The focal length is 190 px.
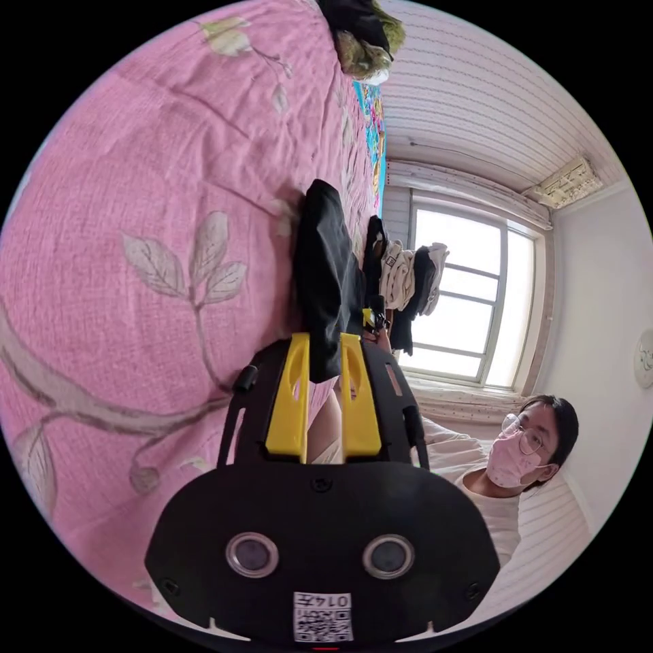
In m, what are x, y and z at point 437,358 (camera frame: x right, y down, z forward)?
(1.492, 0.359, 2.432)

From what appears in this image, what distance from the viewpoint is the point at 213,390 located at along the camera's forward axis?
10.1 cm

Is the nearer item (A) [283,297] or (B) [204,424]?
(B) [204,424]

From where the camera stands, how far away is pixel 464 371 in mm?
2341

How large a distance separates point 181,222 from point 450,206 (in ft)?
9.661

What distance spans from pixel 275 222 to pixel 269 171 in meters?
0.046

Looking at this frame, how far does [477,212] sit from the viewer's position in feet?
5.892

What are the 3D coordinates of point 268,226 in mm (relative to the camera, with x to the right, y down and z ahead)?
(-51, -88, 139)

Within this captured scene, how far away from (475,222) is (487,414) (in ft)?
8.533

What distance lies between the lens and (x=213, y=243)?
0.091 m

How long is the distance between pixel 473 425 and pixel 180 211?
312.8 centimetres

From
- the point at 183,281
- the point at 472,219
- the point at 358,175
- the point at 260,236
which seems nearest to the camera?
the point at 183,281

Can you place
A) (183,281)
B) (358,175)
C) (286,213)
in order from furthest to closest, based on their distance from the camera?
(358,175) > (286,213) > (183,281)

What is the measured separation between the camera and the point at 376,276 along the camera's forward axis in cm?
91.9

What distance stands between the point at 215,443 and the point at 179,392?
0.053 m

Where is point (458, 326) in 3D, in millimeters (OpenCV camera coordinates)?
(1730, -93, 2264)

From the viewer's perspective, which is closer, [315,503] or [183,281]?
[315,503]

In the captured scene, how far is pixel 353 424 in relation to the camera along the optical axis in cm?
7.1

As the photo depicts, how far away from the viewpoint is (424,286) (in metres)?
0.861

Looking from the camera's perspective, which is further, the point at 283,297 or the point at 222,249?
the point at 283,297

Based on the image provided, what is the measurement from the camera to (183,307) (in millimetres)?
77

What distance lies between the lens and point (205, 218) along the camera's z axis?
0.082 m

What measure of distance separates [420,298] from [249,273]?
3.120 ft
